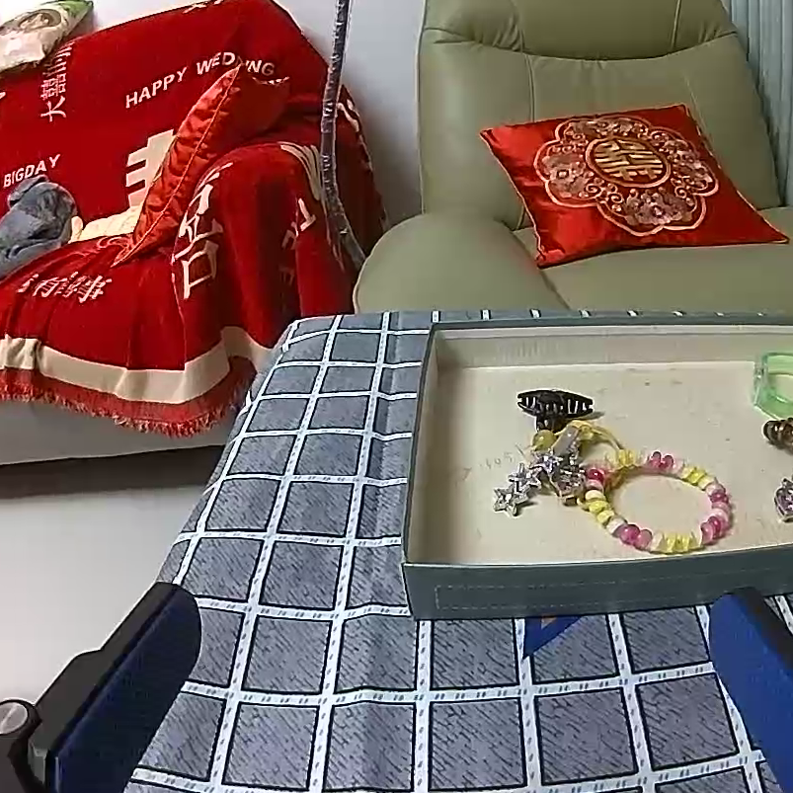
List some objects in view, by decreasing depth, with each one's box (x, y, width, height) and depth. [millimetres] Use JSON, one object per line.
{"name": "red embroidered pillow", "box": [482, 106, 305, 161], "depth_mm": 888}
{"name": "red embroidered pillow", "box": [115, 65, 174, 199], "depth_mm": 868}
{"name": "black hair clip", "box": [517, 389, 77, 44], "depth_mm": 333}
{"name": "pink yellow beaded bracelet", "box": [581, 449, 152, 105], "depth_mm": 287}

